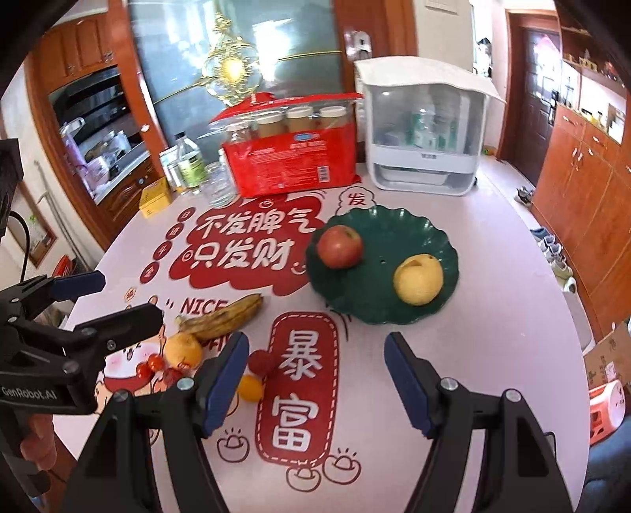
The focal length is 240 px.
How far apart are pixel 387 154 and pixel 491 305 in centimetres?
34.0

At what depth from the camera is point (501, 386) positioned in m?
0.22

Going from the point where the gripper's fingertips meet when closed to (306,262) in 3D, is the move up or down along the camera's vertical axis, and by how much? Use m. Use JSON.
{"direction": "up", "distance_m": 0.051}

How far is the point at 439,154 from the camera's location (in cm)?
39.4

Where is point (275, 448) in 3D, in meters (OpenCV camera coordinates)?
(-0.048, 0.205, 0.222)

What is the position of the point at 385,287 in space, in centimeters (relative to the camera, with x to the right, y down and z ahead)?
(10.0, 2.2, 33.8)

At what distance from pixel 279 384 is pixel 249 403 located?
46 millimetres

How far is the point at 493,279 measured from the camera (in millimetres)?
325

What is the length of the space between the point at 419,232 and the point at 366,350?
22.7 cm

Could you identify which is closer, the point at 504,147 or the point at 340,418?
the point at 340,418

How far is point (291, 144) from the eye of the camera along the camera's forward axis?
17.62 inches

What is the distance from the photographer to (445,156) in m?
0.39

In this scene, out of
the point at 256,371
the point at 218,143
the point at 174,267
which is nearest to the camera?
the point at 256,371

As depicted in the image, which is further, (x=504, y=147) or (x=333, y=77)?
(x=504, y=147)

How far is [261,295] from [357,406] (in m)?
0.22

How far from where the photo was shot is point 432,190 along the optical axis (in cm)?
48.5

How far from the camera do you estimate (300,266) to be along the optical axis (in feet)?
1.30

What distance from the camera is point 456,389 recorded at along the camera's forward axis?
2.71 inches

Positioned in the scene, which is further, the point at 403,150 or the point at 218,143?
the point at 218,143

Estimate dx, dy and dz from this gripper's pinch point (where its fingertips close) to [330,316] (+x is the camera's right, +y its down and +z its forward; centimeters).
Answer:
(1.8, 2.6, 20.1)

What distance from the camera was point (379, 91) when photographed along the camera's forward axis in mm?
344

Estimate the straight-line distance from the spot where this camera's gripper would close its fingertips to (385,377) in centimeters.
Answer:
18.2

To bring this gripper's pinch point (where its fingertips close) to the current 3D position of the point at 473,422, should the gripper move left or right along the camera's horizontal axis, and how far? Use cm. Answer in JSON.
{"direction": "right", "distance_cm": 5.4}

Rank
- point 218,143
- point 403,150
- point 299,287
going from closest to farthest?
point 299,287
point 403,150
point 218,143

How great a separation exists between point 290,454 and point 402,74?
0.59m

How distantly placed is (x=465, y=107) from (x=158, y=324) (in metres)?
0.56

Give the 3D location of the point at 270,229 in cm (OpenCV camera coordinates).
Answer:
(-9.2, -8.5, 47.2)
